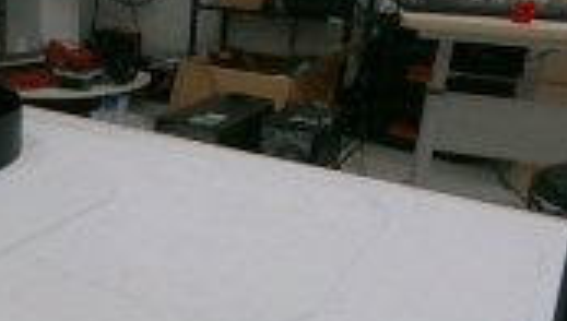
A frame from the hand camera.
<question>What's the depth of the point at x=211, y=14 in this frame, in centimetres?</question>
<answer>Around 335.4 cm.</answer>
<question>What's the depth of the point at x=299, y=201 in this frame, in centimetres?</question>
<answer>Around 38.9 cm.</answer>
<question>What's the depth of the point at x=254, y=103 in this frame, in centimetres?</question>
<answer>Around 189.5 cm.</answer>
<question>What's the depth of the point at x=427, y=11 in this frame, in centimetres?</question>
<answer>Around 149.4 cm.</answer>
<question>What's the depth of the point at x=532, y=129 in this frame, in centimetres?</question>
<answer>Around 184.6 cm.</answer>
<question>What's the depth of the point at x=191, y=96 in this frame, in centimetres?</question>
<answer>Around 272.1 cm.</answer>
